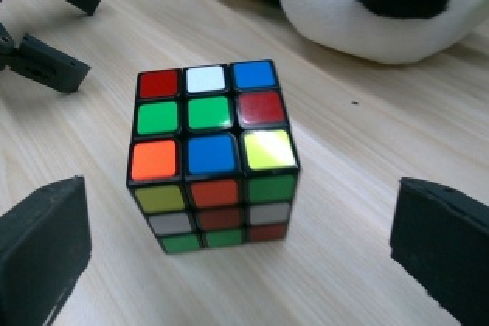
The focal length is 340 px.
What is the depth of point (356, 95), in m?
0.20
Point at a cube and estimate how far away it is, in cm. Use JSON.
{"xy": [215, 163], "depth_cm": 10.8}
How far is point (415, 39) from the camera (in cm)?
17.6
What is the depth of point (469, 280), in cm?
6.7
